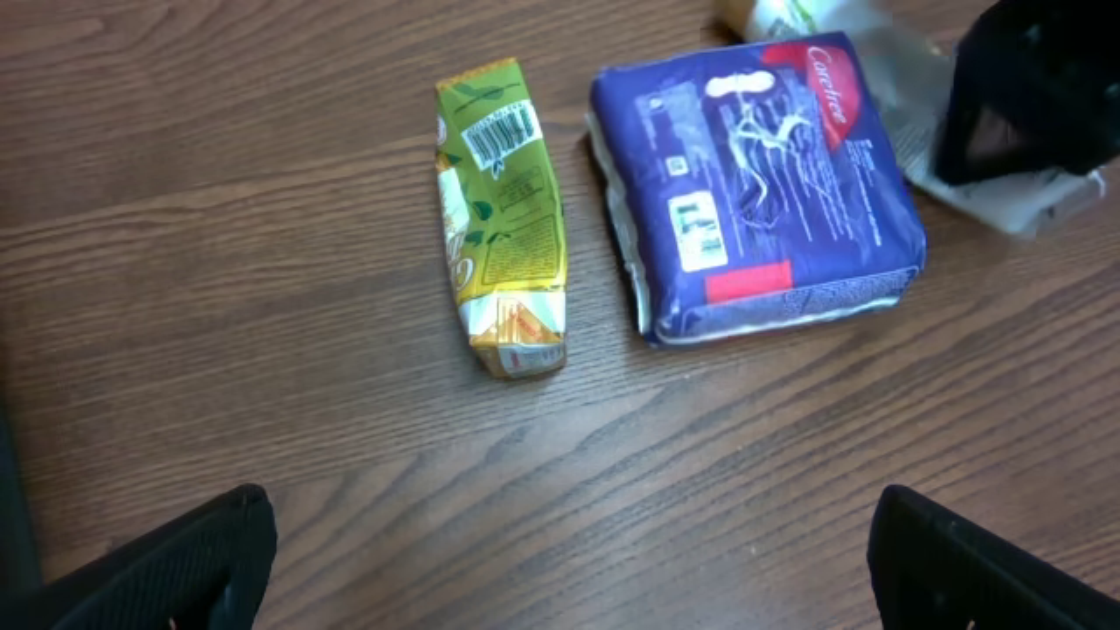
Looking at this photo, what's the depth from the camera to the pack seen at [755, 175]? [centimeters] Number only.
24.1
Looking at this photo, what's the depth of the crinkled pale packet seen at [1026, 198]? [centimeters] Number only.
27.6
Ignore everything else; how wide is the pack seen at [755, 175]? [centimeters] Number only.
12.7
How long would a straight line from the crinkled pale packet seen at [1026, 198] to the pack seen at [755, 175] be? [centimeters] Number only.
15.0
